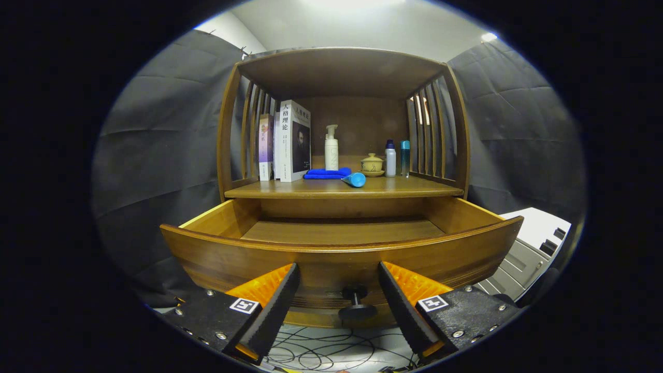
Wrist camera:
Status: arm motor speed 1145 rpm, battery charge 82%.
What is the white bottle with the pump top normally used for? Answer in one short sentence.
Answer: It is used to dispense a liquid or foam, such as soap, by pressing the pump.
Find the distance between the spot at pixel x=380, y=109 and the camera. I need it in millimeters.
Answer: 575 mm.
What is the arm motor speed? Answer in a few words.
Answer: 1145 rpm
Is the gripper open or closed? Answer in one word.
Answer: Open
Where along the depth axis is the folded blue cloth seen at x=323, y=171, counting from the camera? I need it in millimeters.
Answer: 498 mm.
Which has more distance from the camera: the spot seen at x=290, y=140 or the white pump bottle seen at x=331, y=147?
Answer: The white pump bottle.
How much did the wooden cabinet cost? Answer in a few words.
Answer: Can't tell from the photo.
